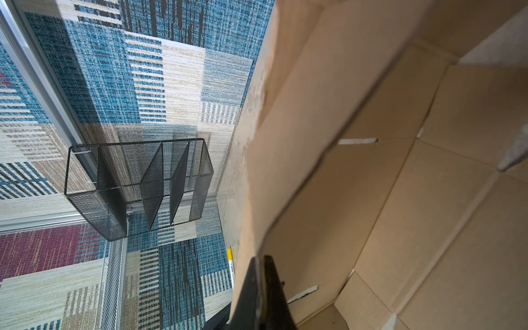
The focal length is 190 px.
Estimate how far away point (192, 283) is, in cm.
70.4
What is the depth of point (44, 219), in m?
0.65
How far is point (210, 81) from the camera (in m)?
0.46
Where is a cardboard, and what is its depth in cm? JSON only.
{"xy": [440, 180], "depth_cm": 13.8}
